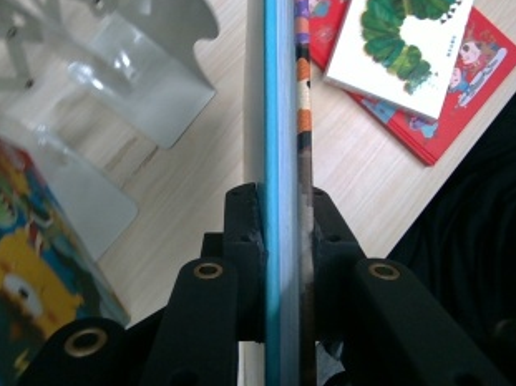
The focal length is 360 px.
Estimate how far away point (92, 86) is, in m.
0.37
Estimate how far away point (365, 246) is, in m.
0.39
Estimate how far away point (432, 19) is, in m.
0.38
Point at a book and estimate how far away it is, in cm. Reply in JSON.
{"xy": [402, 28], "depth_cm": 38.1}
